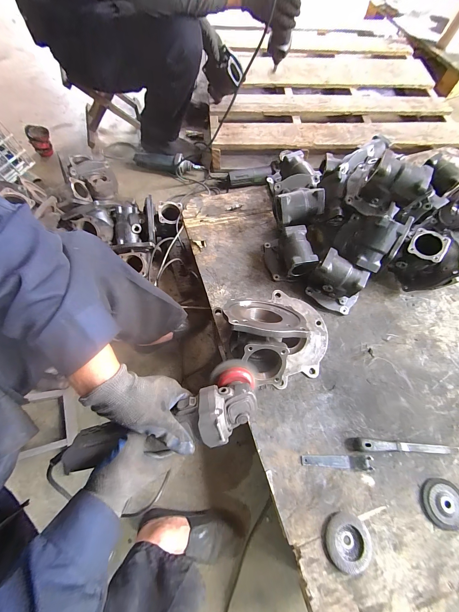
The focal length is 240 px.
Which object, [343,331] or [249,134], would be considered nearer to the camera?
[343,331]

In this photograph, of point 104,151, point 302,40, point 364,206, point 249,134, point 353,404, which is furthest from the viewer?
point 302,40

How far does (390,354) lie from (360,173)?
0.514 metres

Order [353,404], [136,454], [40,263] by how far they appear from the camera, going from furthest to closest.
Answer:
[353,404] → [136,454] → [40,263]

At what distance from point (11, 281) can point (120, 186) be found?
0.977 m

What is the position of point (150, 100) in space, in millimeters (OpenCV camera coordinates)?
(-270, -700, 863)

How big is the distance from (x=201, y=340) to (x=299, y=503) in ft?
1.616

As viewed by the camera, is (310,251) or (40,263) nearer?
(40,263)

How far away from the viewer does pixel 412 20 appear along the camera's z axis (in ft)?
5.150

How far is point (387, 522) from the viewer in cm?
50.9

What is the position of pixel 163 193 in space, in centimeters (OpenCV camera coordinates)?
(-26.9, -45.6, 101.5)

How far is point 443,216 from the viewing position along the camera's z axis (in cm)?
84.1

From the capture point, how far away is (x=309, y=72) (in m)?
1.307

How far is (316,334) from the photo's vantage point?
1.685ft

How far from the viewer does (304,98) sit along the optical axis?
3.982ft

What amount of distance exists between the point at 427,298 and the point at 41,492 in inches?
47.54

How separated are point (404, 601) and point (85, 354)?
0.773m

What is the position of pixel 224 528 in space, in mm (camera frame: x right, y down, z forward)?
(-11, 560, 573)

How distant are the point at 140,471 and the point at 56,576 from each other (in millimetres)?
106

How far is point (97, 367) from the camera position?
0.910ft

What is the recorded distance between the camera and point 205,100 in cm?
127.0

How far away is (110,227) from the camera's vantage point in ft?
2.521

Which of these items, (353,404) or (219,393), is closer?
(219,393)
